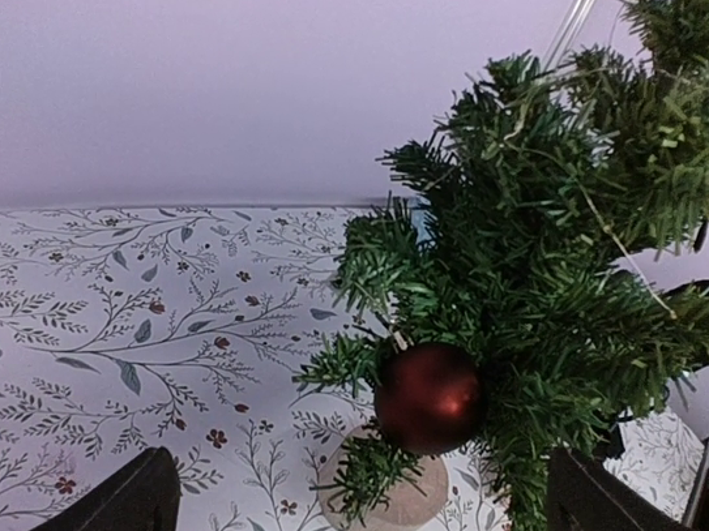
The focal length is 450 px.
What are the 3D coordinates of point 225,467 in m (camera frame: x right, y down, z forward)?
(-0.100, 0.157, 0.312)

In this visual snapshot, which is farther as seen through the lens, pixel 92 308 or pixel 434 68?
pixel 434 68

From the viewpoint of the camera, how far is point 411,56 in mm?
637

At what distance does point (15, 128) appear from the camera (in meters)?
0.38

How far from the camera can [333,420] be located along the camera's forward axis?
39.1cm

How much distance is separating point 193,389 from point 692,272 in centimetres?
82.2

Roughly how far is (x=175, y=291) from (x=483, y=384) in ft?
1.17

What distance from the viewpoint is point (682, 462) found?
524 millimetres

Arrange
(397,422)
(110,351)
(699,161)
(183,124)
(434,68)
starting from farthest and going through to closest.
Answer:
(434,68) → (183,124) → (110,351) → (397,422) → (699,161)

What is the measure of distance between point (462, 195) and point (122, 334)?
32.4 cm

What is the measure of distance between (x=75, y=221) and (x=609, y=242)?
51.7 cm

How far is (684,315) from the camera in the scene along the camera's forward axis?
180 mm

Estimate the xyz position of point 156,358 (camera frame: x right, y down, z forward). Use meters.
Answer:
(-0.176, 0.083, 0.363)

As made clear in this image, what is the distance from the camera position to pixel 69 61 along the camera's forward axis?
373mm

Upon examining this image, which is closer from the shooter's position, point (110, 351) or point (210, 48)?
point (110, 351)

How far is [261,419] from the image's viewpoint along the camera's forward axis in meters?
0.36

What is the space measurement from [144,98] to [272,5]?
188 millimetres

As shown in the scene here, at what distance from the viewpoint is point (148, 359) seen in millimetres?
359

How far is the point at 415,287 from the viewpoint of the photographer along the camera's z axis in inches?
8.11

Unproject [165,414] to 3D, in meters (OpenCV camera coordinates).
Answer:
(-0.153, 0.121, 0.326)

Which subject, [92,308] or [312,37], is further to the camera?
[312,37]

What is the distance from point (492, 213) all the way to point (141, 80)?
438mm

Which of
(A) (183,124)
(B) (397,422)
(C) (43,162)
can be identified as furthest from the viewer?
(A) (183,124)
